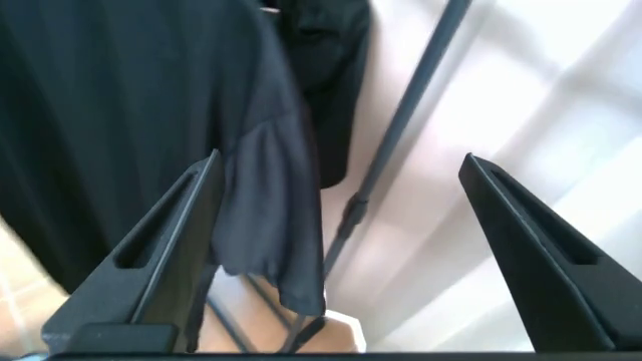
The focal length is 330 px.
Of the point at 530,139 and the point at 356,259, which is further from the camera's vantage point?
the point at 356,259

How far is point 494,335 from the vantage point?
0.708 metres

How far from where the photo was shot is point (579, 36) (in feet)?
1.353

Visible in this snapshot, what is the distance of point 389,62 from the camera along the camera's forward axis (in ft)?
2.046

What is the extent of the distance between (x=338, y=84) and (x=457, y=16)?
33.8cm

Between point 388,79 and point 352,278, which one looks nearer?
point 388,79

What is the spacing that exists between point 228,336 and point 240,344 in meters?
0.048

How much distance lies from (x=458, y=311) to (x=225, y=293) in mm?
785

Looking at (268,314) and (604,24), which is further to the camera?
(268,314)

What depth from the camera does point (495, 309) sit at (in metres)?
0.687

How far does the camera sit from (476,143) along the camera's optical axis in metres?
0.564

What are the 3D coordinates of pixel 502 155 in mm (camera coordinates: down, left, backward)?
(-43, -310, -549)

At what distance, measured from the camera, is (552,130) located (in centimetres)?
48.0

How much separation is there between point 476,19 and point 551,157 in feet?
0.784

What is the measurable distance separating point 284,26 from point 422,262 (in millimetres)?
600

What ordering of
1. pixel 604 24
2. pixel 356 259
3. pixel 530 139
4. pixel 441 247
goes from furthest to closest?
pixel 356 259 → pixel 441 247 → pixel 530 139 → pixel 604 24

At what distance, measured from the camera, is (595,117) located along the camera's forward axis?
435mm

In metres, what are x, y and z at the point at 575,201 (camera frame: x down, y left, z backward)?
(0.030, -0.392, -0.491)

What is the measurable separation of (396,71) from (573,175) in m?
0.339

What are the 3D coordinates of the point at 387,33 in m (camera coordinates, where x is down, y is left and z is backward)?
(-0.274, -0.126, -0.599)

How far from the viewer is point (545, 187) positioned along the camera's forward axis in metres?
0.514

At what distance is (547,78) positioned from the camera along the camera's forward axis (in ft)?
1.490

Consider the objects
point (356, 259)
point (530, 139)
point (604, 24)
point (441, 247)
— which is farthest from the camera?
point (356, 259)
